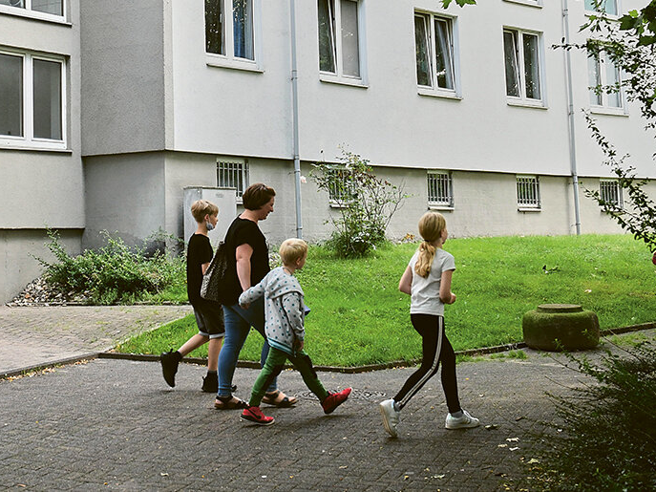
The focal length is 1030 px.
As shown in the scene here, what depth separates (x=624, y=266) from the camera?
17853 millimetres

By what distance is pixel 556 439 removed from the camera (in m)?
5.87

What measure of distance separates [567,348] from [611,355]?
5.67 metres

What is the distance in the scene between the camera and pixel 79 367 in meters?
10.1

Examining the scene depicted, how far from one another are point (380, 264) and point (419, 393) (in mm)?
8814

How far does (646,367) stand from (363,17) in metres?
16.4

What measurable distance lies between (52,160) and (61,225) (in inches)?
45.5

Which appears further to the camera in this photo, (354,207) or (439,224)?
(354,207)

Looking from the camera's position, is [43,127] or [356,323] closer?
[356,323]

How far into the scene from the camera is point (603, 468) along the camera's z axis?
196 inches

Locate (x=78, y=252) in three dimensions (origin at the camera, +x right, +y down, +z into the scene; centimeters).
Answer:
(-445, 12, 1805)

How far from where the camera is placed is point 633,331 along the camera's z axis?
41.9 ft

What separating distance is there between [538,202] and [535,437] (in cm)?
1952

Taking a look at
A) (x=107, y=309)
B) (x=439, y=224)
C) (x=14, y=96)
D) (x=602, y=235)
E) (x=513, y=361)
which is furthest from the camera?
(x=602, y=235)

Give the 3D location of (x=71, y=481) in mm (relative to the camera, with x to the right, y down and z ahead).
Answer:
(-1449, 1330, 5692)

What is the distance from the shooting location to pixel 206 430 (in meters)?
7.08

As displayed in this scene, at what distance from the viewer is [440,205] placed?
73.8 feet

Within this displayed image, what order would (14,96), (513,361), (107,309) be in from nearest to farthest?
(513,361) → (107,309) → (14,96)

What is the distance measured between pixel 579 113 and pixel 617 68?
807 inches

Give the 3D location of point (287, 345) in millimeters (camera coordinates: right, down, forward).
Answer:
(-286, 703, 7293)

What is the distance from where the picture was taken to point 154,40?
17.3 meters

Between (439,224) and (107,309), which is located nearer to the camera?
(439,224)

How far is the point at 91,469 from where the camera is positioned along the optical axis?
5958 mm
